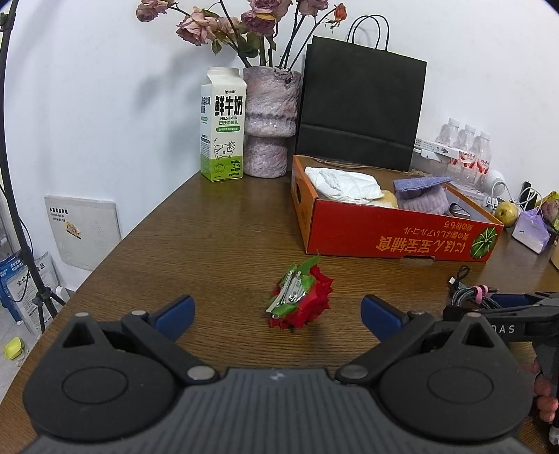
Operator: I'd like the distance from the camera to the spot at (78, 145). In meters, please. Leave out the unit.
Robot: 0.651
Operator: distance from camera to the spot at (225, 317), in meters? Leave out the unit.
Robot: 0.214
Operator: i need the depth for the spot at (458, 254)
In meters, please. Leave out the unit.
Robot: 0.323
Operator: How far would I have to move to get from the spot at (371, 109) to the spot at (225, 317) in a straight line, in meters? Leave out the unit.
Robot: 0.486
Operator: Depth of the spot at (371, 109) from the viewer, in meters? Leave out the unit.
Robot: 0.477
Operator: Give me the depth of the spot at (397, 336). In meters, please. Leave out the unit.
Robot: 0.077
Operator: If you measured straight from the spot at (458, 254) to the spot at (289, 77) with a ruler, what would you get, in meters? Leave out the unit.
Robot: 0.440
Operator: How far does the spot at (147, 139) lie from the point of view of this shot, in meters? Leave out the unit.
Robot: 0.644
